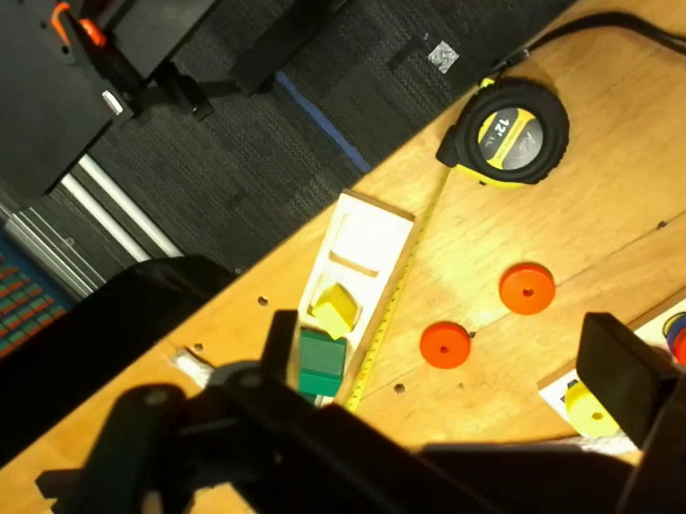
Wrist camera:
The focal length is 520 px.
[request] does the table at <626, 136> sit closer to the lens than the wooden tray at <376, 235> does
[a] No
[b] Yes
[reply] [b]
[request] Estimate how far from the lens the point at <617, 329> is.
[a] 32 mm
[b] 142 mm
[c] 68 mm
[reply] [b]
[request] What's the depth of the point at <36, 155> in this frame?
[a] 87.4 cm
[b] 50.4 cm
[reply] [b]
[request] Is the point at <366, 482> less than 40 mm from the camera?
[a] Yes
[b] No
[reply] [b]
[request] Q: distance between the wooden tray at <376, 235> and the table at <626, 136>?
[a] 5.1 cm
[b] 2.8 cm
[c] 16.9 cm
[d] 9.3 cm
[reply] [c]
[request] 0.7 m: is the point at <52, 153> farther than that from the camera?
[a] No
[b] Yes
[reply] [a]
